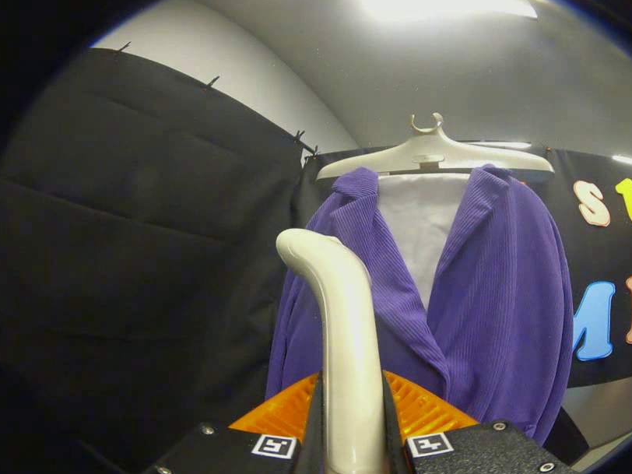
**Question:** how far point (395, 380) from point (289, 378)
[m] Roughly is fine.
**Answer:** 0.19 m

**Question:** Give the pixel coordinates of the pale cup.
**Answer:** I'd need a view that shows the pale cup, and this one doesn't.

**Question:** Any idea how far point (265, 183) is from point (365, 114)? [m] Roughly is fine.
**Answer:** 2.20 m

